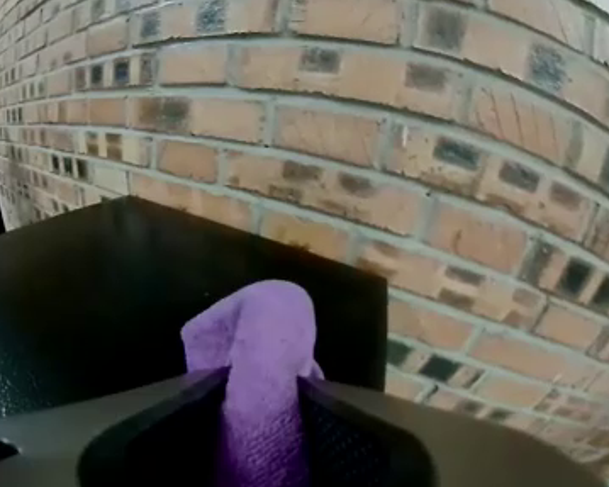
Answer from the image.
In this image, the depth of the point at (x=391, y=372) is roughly 35 centimeters.
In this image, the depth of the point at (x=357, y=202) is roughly 28 centimeters.
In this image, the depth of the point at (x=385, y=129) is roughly 24 centimeters.
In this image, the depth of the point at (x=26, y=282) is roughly 13 centimeters.
